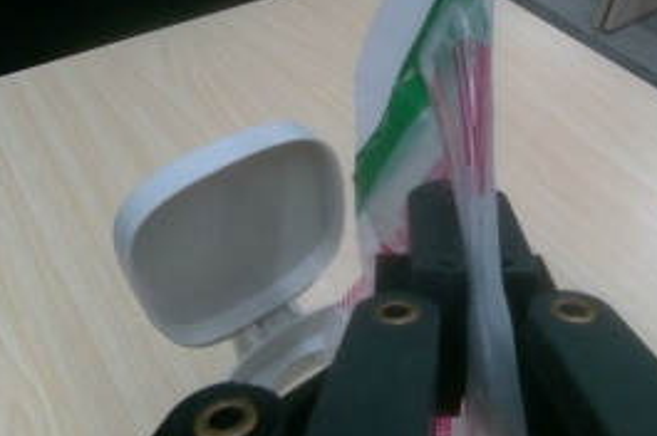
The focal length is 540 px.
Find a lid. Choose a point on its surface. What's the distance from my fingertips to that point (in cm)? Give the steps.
Where the fingertips would meet: pixel (443, 217), depth ≈ 11.2 cm
Lid: pixel (229, 226), depth ≈ 16.6 cm
Forward = object depth - fingertip depth = 16.6 - 11.2 = 5.4 cm
Right of the fingertips ≈ -6.2 cm
Down from the fingertips ≈ 0.6 cm
Straight-line distance = sqrt(forward^2 + right^2 + down^2) = sqrt(5.4^2 + (-6.2)^2 + 0.6^2) = 8.2 cm
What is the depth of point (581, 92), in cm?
48.1
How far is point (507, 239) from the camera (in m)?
0.090
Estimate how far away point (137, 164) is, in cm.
38.3
